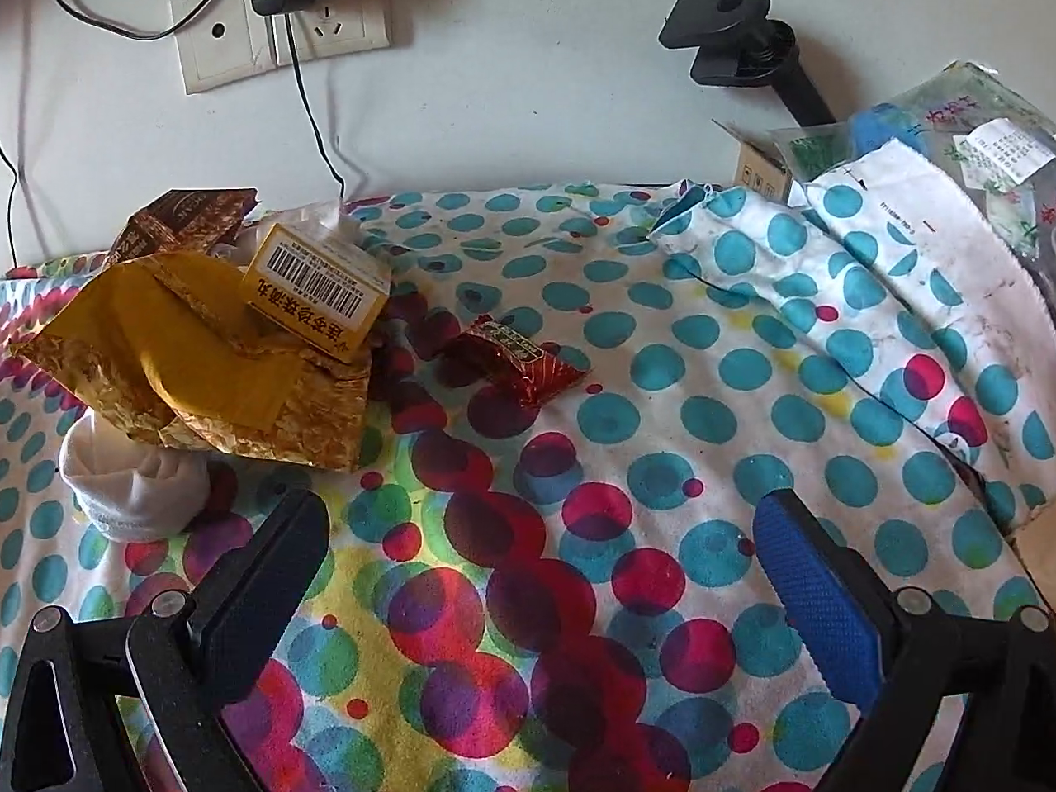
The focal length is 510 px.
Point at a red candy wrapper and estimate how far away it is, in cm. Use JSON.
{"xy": [504, 354], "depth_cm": 19.9}
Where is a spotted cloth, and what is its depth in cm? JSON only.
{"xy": [541, 641], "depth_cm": 12.8}
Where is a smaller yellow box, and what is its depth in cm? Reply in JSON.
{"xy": [325, 291], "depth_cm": 16.7}
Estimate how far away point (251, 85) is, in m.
0.30
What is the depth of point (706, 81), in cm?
30.3
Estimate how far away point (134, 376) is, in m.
0.12
